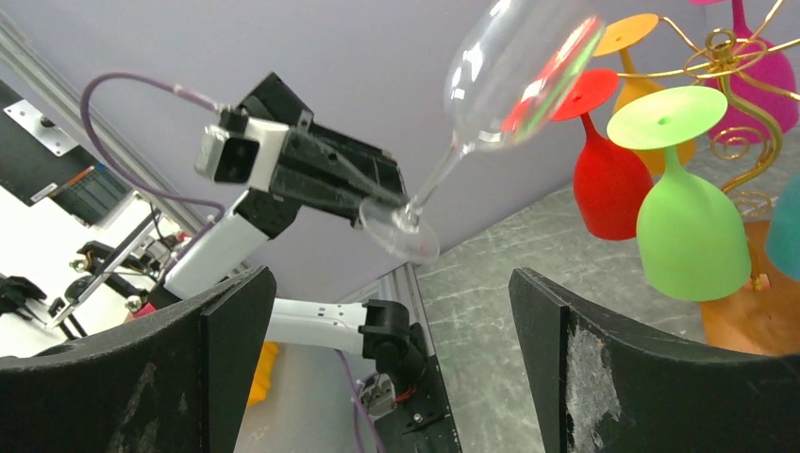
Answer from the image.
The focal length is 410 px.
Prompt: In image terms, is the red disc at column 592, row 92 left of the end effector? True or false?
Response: False.

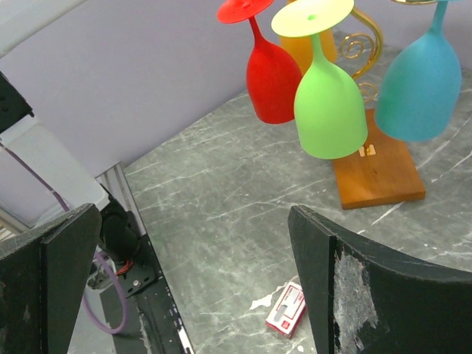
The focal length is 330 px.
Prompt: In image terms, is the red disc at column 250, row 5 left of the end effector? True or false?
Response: False.

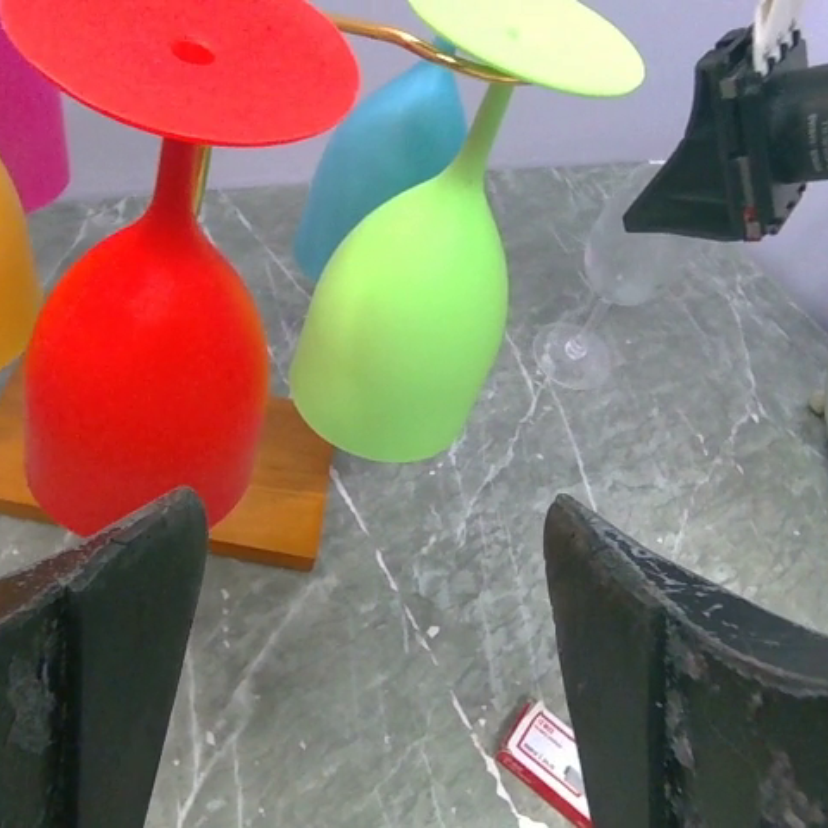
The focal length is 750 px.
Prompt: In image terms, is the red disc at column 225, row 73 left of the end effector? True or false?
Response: True.

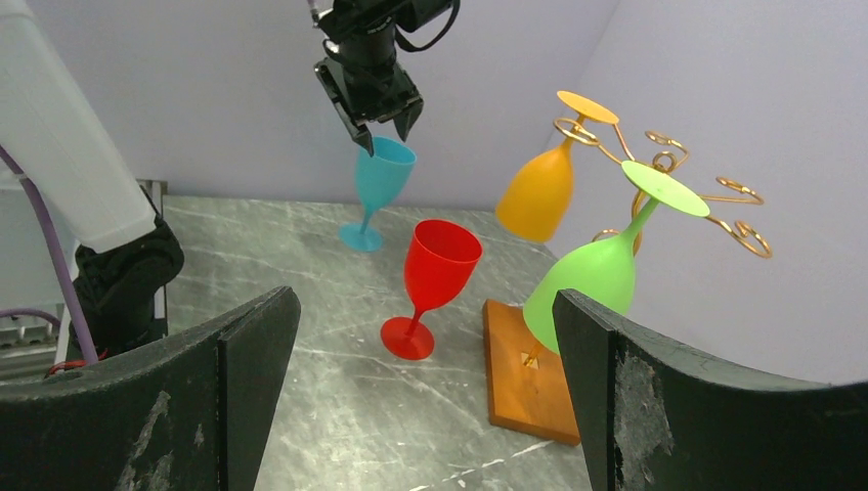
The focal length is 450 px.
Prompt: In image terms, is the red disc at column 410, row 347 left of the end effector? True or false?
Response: True.

